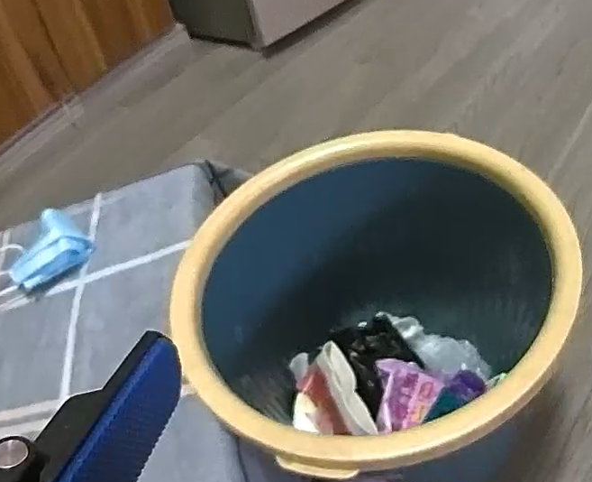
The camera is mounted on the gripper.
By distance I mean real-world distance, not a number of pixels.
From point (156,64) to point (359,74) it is 494 millimetres.
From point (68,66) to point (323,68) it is 535 millimetres.
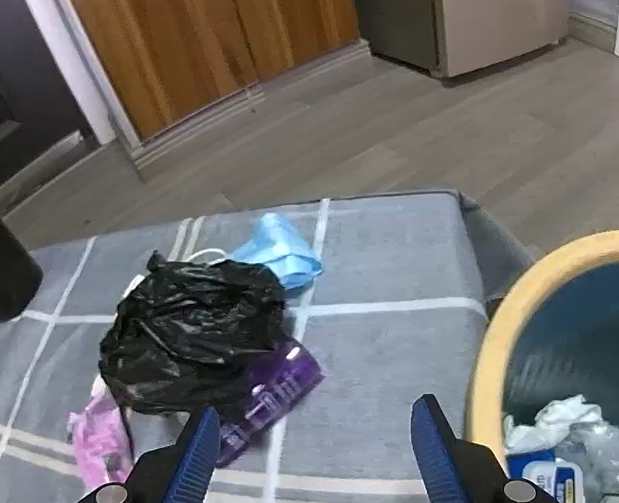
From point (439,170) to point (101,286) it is 573 millimetres.
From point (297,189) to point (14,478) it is 628 millimetres.
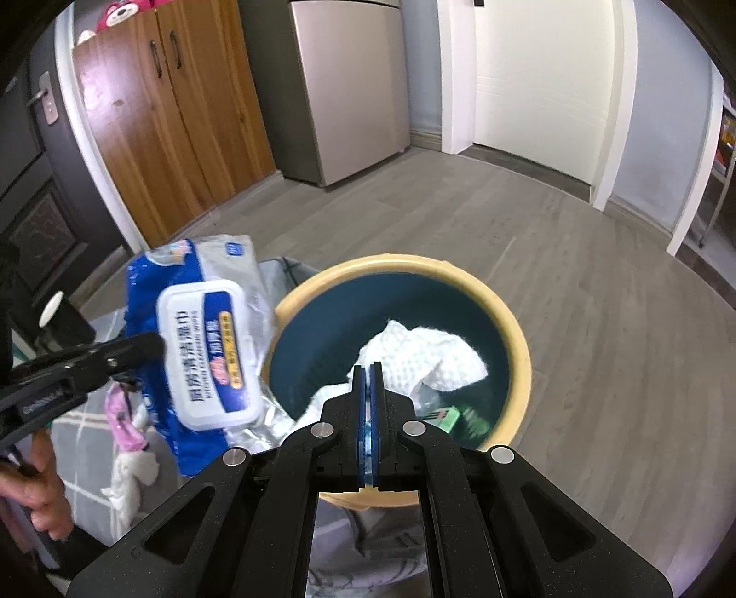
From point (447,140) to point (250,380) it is 1362 millimetres.
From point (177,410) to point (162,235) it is 922 millimetres.
